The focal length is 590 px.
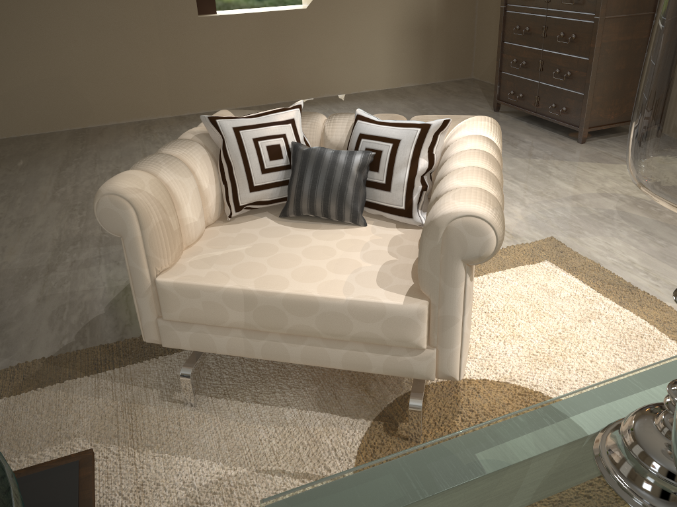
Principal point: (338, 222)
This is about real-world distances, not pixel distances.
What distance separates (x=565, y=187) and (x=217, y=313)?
1803 mm

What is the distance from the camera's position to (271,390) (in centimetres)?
140

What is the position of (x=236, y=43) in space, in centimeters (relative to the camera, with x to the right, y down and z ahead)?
(-67, -117, 384)

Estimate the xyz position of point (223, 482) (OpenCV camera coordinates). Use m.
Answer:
(-0.23, 0.52, 1.17)

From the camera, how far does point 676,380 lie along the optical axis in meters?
0.76

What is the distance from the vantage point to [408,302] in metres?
1.13

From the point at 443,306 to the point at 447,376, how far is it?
0.55 feet

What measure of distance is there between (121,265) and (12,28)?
2139 mm

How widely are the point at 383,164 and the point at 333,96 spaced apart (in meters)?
2.91

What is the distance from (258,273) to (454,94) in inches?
127

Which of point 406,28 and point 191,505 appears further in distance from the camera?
point 406,28

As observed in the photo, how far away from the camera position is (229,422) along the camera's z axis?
1315 millimetres

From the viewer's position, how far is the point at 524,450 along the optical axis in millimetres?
3834

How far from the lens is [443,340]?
3.80 ft

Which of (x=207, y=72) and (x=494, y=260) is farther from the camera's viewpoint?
(x=207, y=72)

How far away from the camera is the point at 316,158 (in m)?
1.41

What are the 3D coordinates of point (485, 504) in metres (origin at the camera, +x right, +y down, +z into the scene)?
(1.78, 3.41, 7.08)

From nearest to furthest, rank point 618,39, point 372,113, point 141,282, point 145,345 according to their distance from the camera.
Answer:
1. point 141,282
2. point 145,345
3. point 618,39
4. point 372,113

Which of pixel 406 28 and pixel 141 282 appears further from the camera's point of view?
pixel 406 28

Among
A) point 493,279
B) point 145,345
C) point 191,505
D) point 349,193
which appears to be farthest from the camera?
point 493,279

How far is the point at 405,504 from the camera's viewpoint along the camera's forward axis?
23.1 ft

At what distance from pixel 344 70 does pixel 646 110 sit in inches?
147

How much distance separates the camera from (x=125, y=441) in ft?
4.18
